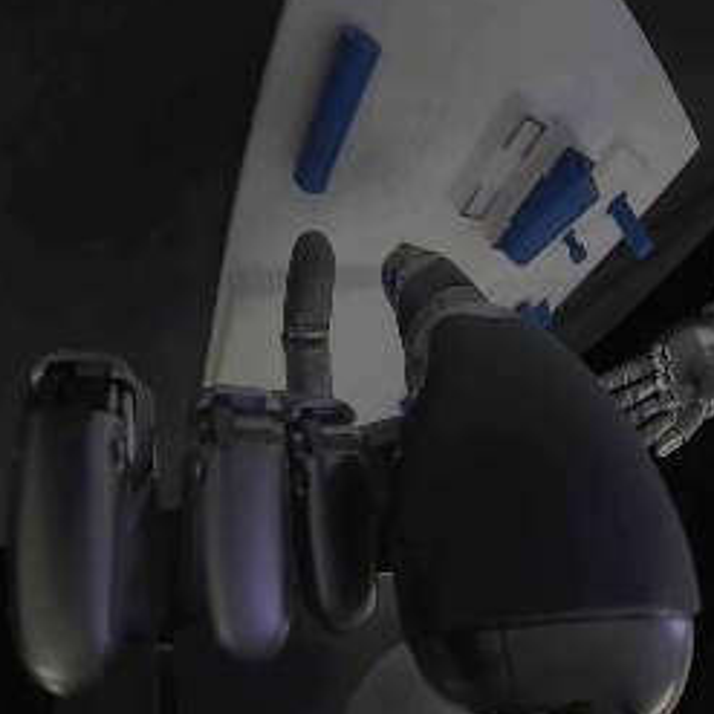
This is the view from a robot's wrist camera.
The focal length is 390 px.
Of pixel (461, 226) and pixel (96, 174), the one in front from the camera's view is pixel (96, 174).
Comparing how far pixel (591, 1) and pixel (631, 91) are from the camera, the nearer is pixel (591, 1).
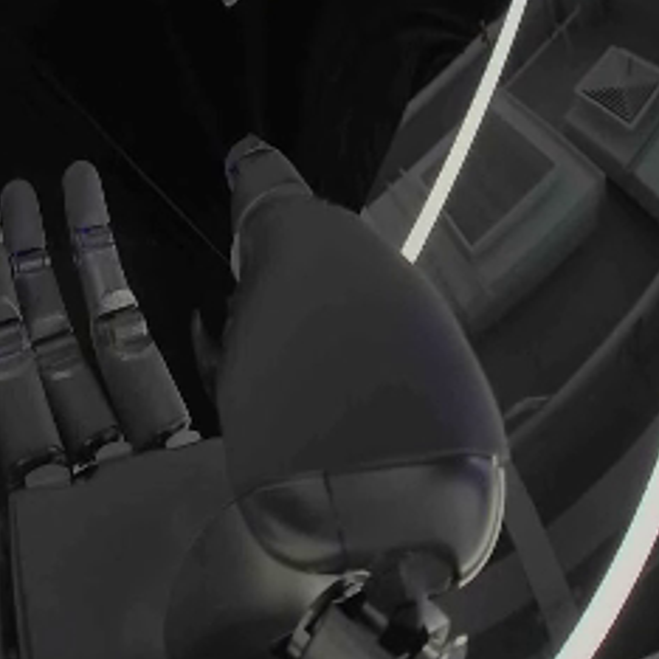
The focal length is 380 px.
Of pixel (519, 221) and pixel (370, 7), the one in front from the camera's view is pixel (370, 7).
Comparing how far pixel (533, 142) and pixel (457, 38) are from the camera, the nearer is pixel (457, 38).
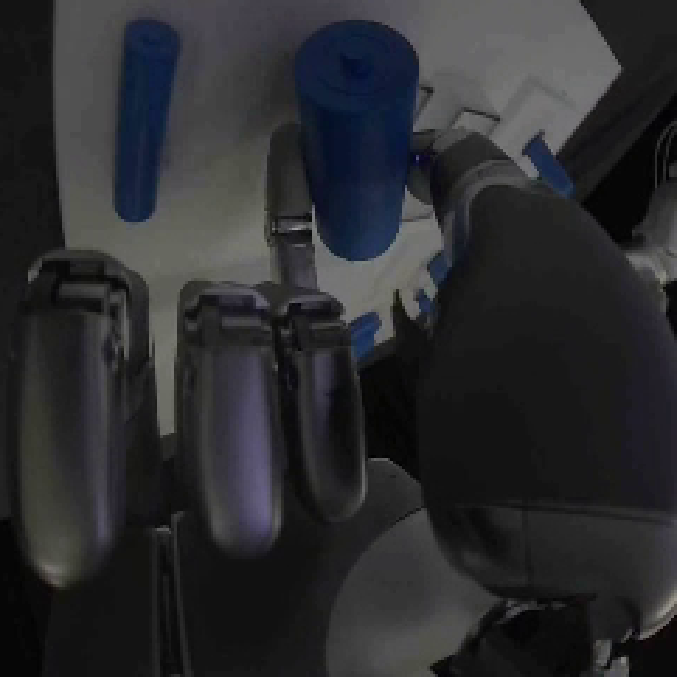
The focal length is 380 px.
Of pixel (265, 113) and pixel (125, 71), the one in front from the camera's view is pixel (125, 71).
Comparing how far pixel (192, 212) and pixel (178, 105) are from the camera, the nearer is pixel (178, 105).
